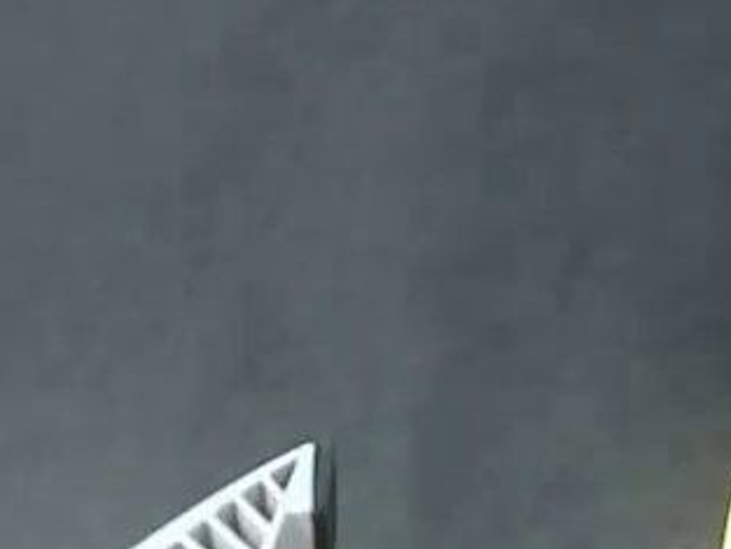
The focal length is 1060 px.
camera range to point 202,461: 0.221 metres.
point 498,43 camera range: 0.213 metres.
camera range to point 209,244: 0.224 metres.
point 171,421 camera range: 0.223 metres.
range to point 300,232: 0.219 metres.
